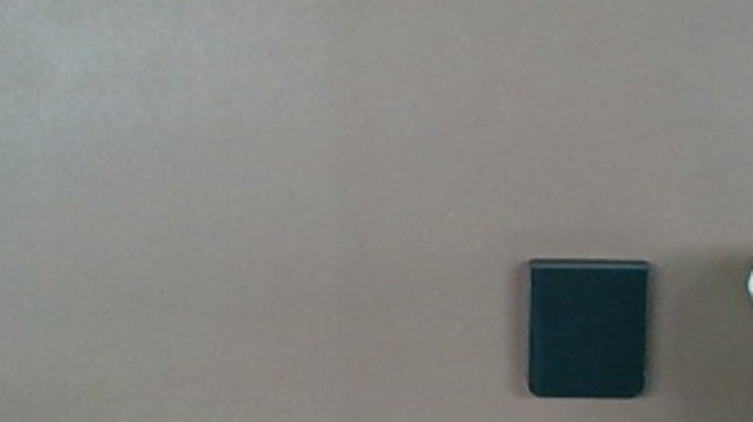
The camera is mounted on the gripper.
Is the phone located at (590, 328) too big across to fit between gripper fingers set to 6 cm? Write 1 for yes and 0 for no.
1
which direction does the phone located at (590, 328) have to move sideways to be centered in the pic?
left
